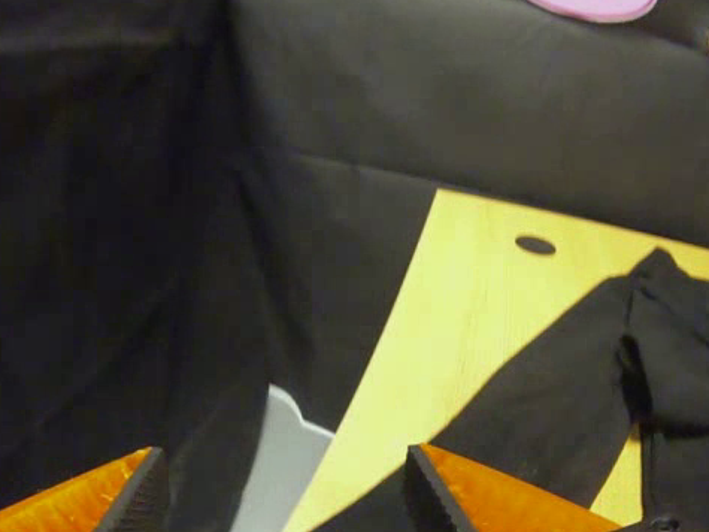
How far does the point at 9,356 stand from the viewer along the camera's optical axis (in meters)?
0.31

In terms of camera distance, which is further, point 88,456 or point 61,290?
point 88,456

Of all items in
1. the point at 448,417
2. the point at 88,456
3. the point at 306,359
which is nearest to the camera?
the point at 448,417

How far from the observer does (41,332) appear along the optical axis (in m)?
0.35

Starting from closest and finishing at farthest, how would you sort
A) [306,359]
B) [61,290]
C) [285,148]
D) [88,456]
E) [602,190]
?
[61,290], [88,456], [602,190], [285,148], [306,359]

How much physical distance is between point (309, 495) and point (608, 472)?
0.18m

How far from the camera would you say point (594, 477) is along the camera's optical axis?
233 mm

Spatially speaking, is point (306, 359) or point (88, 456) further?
point (306, 359)

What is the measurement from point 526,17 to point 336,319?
72.4cm

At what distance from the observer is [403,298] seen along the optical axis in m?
0.40

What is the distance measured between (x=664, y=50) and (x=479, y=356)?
633 mm

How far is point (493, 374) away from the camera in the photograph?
1.029 ft

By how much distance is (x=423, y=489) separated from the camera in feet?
0.42

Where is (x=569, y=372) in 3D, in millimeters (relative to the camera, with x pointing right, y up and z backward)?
(160, -90, -318)

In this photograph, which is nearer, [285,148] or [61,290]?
[61,290]

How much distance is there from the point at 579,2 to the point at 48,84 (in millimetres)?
730

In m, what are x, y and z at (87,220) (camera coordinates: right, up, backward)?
(-0.252, 0.047, -0.395)

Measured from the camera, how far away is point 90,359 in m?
0.44

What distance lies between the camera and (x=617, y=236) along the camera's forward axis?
1.925ft

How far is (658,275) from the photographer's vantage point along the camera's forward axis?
44.5 cm

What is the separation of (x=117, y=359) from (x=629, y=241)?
0.68 meters

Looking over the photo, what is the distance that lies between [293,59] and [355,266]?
1.444 feet

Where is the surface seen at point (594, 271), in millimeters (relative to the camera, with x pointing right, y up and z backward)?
(270, -11, -482)
